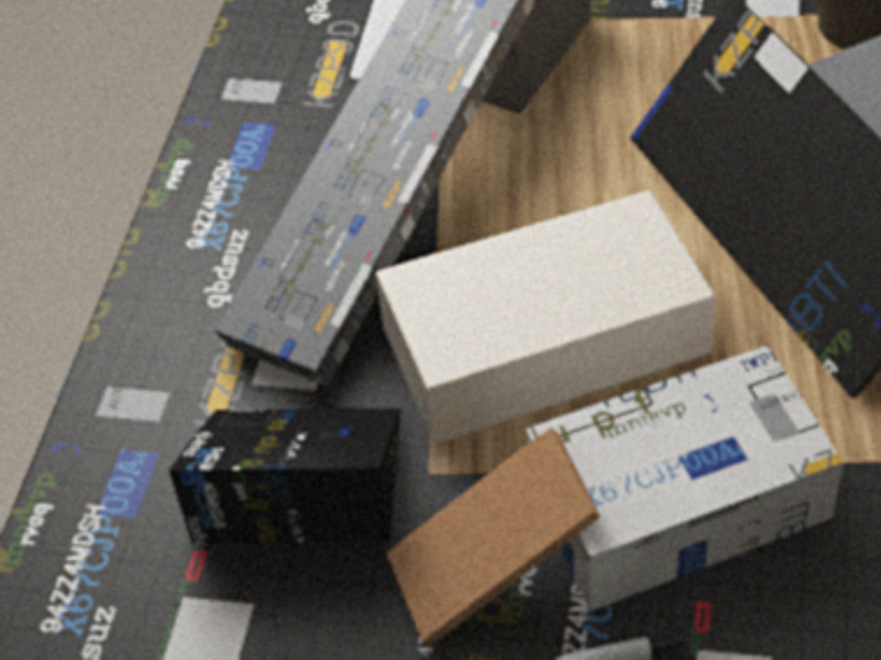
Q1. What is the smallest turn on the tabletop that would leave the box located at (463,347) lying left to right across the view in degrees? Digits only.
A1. 19

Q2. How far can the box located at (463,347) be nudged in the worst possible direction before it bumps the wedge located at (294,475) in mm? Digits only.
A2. 6

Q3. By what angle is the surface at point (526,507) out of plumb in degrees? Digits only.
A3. 57

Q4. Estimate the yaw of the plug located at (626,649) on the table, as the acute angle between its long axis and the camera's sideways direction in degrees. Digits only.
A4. 10

